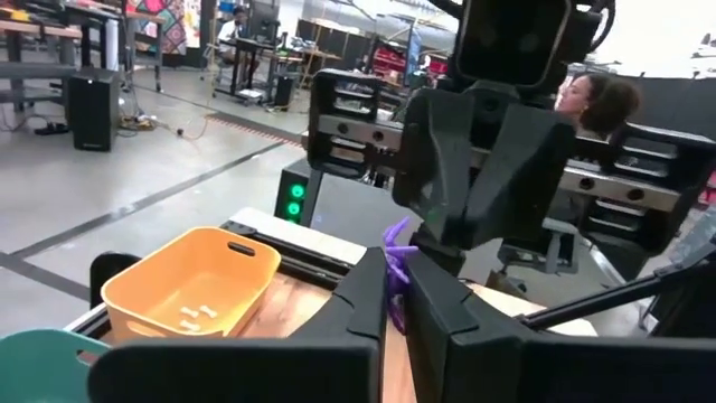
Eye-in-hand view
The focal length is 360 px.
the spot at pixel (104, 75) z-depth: 2.921 meters
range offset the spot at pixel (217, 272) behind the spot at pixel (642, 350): 0.517 meters
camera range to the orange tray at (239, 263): 0.547 meters
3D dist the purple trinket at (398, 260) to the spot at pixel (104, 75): 3.676 meters
